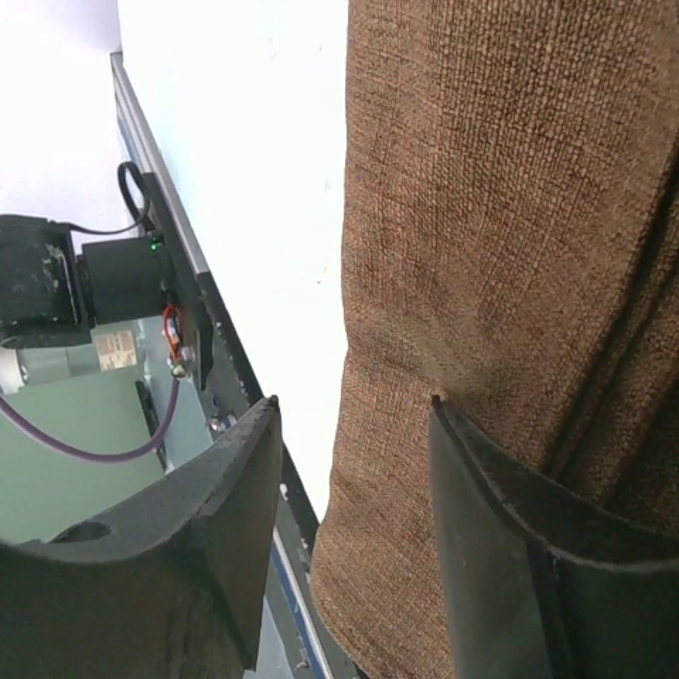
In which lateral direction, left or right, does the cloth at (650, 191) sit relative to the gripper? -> Right
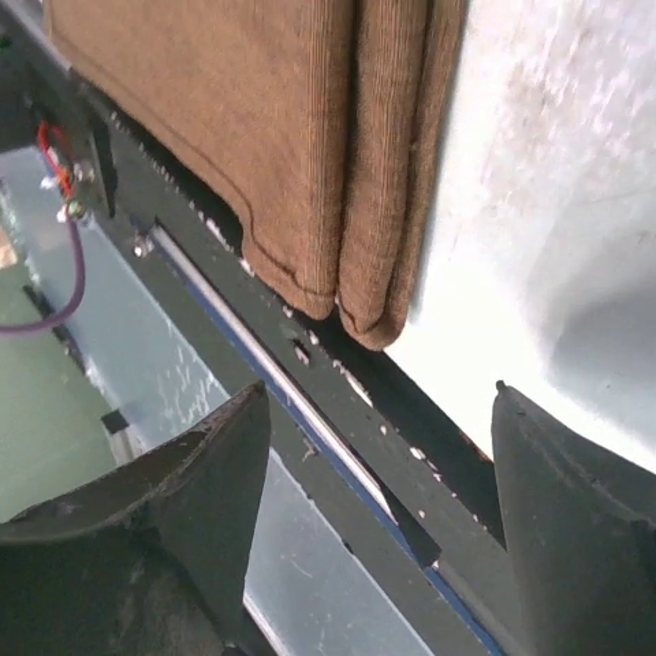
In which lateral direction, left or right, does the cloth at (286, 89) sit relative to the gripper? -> Left
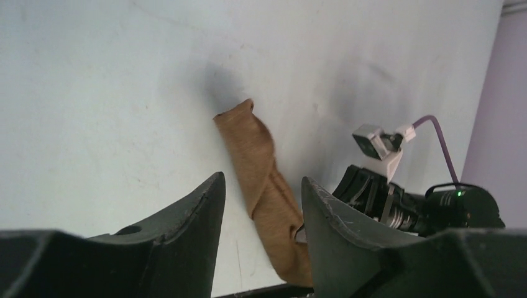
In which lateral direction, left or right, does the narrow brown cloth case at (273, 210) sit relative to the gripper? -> Right
